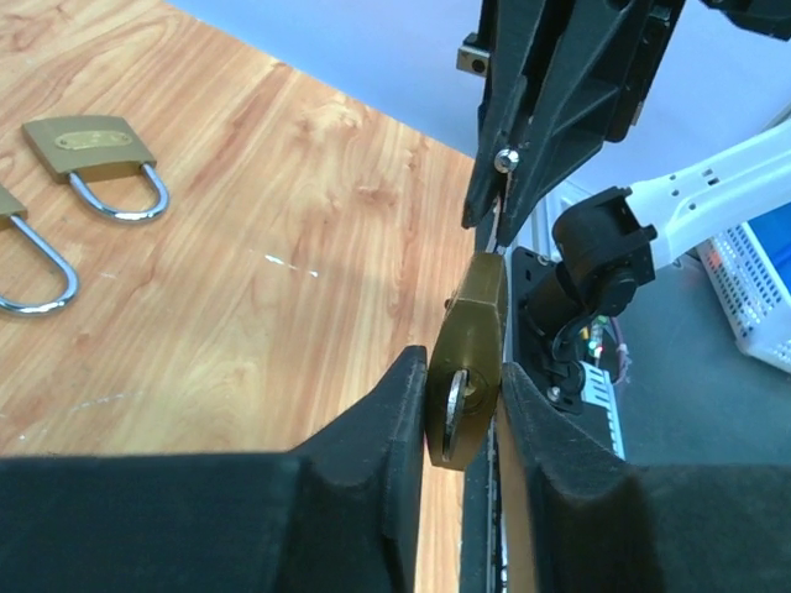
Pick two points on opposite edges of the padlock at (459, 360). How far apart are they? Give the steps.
Physical size ≈ 1.7 cm
Opposite edges: (429, 358), (502, 363)
Apparent size = √((502 − 429)² + (363 − 358)²) = 73 px
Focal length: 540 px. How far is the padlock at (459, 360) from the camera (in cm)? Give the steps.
Depth = focal length × physical size / apparent size = 540 × 1.7 / 73 = 12.6 cm
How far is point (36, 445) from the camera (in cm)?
27.2
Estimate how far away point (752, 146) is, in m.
0.421
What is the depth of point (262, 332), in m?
0.378
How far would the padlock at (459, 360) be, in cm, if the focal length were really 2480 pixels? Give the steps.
Depth = focal length × physical size / apparent size = 2480 × 1.7 / 73 = 57.8 cm
